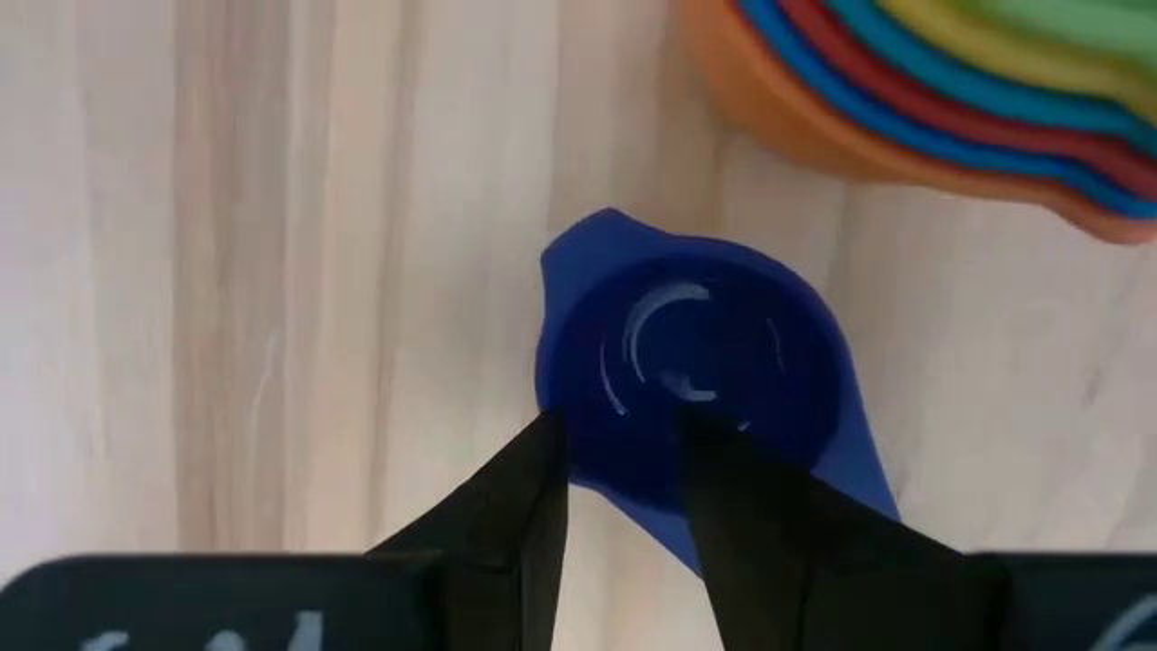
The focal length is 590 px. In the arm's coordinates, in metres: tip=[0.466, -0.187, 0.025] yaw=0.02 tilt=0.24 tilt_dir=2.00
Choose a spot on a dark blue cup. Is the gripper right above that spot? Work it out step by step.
Dark blue cup: pixel (684, 324)
Where the gripper would land: (629, 414)
Error right in the image ~ 0.011 m
Error up in the image ~ 0.018 m
Image right, in the arm's axes = (cos(yaw), sin(yaw)) = (cos(0.02), sin(0.02)) = (1.000, 0.020)
Image up, in the arm's axes = (-sin(yaw), cos(yaw)) = (-0.020, 1.000)
Move = error right * image right + error up * image up = 0.011 * (1.000, 0.020) + 0.018 * (-0.020, 1.000) = (0.011, 0.018) m
New position = tip + move = (0.466, -0.187) + (0.011, 0.018) = (0.477, -0.169) m
Length of the move = sqrt(0.011**2 + 0.018**2) = 0.021 m
Lined up (within 0.02 m)? 0.021 >= 0.02, so no
